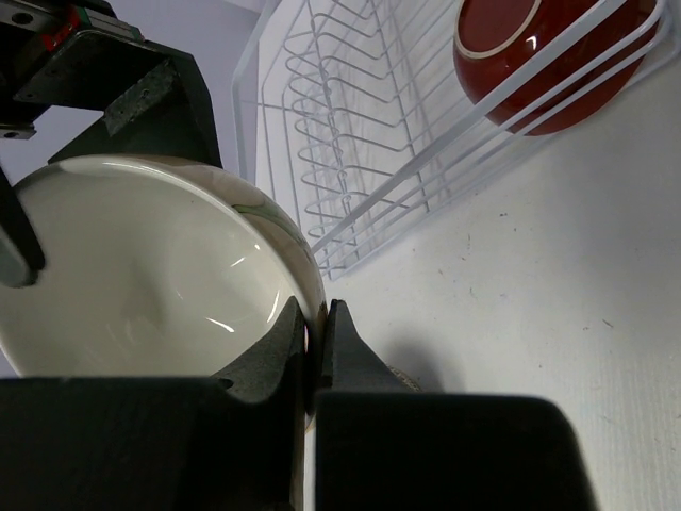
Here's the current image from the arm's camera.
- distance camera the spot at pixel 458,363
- 0.356 m
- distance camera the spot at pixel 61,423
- 0.032 m
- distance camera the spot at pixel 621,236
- 0.255 m
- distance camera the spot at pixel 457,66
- 0.270 m
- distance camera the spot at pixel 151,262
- 0.170 m
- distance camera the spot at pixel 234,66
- 0.777 m
